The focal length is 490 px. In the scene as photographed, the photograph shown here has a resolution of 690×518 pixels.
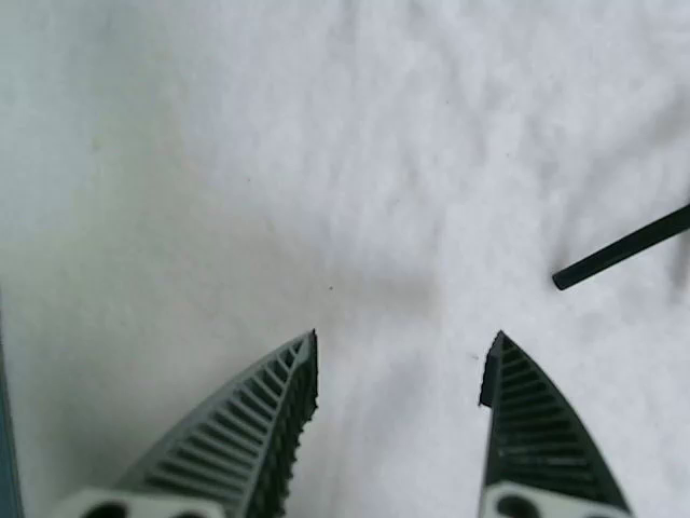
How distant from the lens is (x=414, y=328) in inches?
5.40

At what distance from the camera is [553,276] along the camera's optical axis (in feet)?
0.417

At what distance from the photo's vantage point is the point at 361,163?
0.442ft

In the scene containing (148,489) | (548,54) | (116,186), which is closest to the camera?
(148,489)

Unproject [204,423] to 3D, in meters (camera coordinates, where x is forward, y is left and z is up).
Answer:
(0.094, 0.025, -0.032)

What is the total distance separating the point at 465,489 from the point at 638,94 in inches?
4.53

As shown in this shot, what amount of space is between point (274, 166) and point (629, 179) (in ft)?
0.305

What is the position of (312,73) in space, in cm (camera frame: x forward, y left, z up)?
(13.4, 0.6, 4.9)

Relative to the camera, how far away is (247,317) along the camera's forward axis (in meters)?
0.144

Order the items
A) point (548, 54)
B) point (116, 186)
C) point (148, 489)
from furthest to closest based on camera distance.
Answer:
point (116, 186) > point (548, 54) > point (148, 489)

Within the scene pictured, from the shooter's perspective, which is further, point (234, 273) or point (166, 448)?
point (234, 273)

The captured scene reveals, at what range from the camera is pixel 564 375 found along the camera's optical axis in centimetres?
13.3

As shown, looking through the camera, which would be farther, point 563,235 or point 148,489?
point 563,235

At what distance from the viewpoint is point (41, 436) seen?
6.24 inches

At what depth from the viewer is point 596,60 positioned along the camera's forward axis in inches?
4.86

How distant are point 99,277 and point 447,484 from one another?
0.393 ft

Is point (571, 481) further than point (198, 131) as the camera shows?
No

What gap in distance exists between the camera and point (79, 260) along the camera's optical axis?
0.151 m

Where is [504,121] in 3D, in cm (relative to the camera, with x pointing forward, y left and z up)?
(12.8, -4.4, 3.4)

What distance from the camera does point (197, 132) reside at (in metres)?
0.141

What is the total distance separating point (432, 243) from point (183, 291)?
0.244 feet

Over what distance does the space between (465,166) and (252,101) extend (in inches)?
2.41

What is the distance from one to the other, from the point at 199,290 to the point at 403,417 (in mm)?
70
